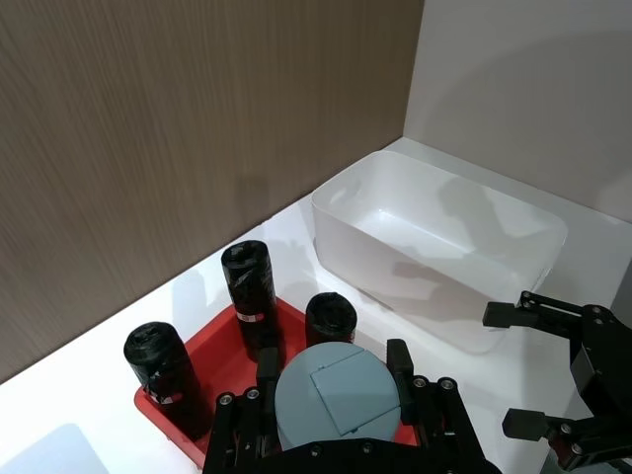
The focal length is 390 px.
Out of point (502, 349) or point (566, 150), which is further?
point (566, 150)

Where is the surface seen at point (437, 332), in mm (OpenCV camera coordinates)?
(151, 126, 487)

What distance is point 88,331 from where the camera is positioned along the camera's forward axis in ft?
1.62

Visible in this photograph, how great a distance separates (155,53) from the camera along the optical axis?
16.11 inches

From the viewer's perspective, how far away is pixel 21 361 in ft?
1.44

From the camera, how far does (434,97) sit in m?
0.80

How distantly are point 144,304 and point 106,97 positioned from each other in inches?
10.88

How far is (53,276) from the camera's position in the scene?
1.400ft

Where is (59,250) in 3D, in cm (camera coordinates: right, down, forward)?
(-28.0, 2.0, 41.9)

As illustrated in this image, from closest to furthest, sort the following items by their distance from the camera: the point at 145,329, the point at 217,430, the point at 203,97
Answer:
the point at 217,430 → the point at 145,329 → the point at 203,97

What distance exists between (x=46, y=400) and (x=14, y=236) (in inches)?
7.47

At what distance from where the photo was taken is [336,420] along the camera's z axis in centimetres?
15.5

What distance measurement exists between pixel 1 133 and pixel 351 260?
0.39 meters

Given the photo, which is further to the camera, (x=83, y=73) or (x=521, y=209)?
(x=521, y=209)

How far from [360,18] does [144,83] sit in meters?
0.37

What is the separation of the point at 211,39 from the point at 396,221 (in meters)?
0.40

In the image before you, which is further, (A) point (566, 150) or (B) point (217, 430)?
(A) point (566, 150)

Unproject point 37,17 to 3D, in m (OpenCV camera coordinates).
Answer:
(-0.237, -0.181, 0.325)

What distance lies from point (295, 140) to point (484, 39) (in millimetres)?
391

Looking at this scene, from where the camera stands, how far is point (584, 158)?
67.5 centimetres

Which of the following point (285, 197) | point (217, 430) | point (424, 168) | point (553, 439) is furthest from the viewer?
point (285, 197)

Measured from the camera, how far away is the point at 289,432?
0.505 feet

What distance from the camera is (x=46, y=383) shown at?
17.43 inches
